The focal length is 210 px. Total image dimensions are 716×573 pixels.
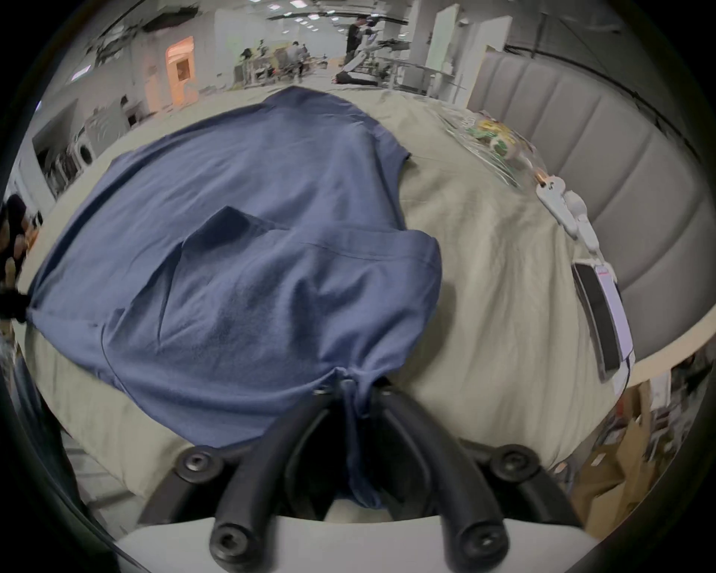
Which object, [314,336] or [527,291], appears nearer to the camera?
[314,336]

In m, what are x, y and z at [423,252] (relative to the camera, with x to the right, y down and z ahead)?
(0.043, -0.022, 0.133)

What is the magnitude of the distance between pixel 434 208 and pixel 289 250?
0.14 meters

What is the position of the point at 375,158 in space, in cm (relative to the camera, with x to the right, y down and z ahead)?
(1.9, -14.2, 20.7)

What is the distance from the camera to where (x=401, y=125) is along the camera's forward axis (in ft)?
1.06

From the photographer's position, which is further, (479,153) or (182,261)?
(479,153)

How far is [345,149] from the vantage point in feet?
0.74

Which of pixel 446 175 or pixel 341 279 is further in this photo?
pixel 446 175

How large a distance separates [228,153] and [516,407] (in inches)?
16.02

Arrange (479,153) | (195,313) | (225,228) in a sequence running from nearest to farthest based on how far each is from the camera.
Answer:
(195,313), (225,228), (479,153)

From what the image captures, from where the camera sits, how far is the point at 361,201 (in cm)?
17.5

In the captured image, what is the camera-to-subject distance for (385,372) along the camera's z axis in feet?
0.33

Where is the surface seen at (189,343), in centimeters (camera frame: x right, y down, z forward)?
(-10.1, 3.4, 9.8)

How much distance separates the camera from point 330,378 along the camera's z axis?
0.10 meters

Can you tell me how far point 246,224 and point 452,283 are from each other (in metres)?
0.16

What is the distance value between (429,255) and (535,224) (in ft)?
0.77

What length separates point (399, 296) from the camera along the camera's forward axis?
0.12 metres

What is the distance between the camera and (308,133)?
10.08 inches

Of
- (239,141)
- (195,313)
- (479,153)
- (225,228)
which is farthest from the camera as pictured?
(479,153)

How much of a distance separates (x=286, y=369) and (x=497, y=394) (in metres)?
0.14

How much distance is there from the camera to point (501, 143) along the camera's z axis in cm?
28.5

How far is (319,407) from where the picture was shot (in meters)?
0.07

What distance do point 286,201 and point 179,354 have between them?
0.15 m
